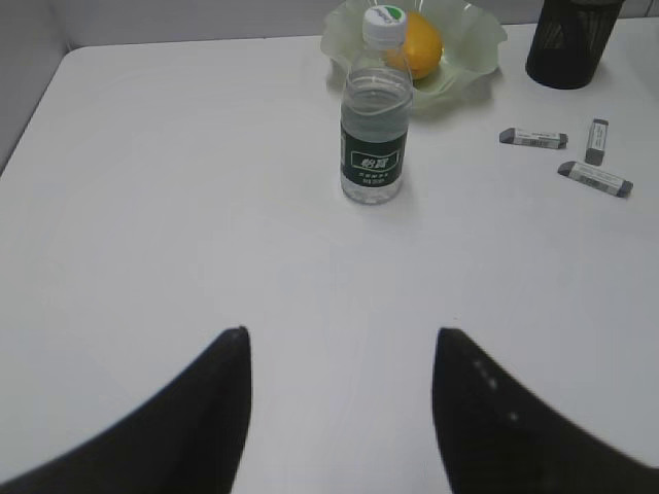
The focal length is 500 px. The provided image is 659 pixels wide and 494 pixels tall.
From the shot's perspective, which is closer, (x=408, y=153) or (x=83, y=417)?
(x=83, y=417)

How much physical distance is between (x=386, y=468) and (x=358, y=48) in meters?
0.464

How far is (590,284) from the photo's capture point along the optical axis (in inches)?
16.30

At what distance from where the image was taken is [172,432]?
7.6 cm

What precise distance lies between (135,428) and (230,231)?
390 mm

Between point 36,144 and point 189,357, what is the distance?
332 millimetres

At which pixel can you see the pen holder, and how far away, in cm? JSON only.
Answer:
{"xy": [571, 42], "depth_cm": 56.1}

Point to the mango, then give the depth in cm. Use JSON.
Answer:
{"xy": [422, 43], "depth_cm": 57.0}

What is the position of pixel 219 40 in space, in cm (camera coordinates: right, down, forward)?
(-14.9, -25.5, 69.3)

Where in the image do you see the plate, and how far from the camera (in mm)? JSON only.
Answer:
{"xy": [479, 46], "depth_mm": 598}

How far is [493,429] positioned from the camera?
0.262ft

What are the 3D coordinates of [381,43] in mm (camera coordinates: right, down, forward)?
(38, -135, 371)

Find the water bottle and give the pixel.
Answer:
[376,124]

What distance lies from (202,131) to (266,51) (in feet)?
0.578

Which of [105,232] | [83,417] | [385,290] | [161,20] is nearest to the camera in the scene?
[83,417]

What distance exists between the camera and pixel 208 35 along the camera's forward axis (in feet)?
2.252

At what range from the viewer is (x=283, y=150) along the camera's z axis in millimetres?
536

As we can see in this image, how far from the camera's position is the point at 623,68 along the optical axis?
62.7cm

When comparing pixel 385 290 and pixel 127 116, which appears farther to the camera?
pixel 127 116

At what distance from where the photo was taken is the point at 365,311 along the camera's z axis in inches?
15.79

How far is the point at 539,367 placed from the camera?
366 millimetres
